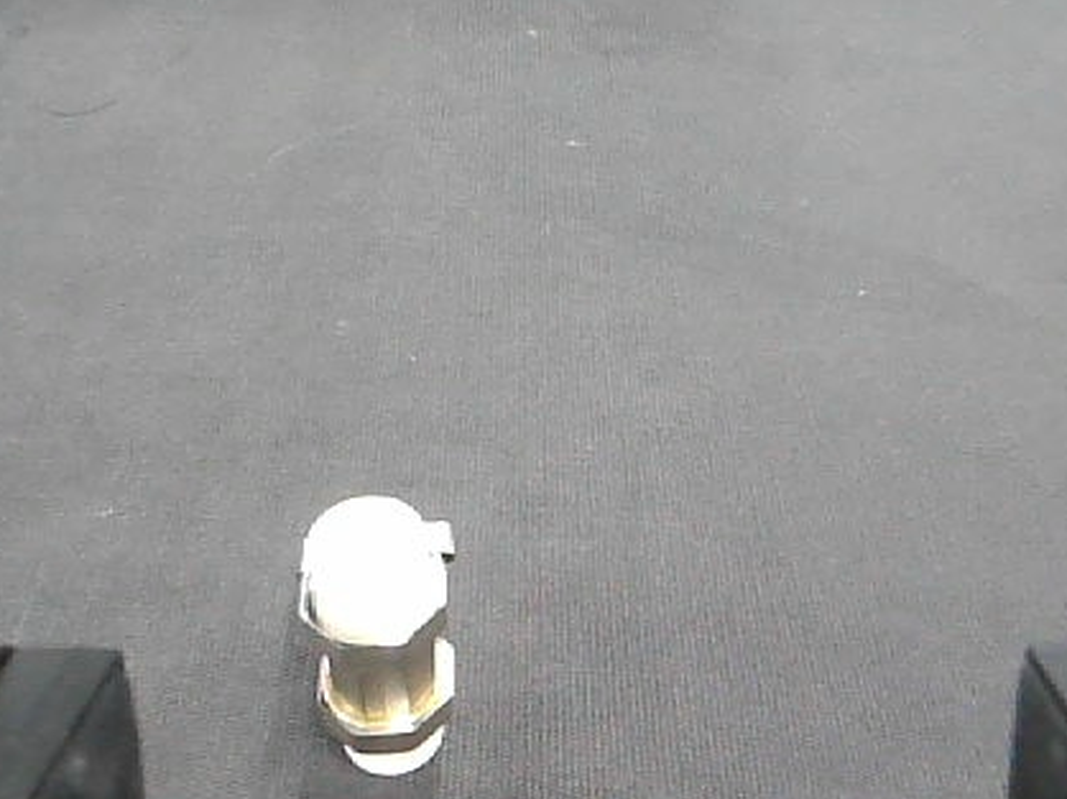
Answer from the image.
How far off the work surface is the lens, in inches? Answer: It's 14.2 inches up.
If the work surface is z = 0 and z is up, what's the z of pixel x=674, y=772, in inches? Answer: It's 0.0 inches up.
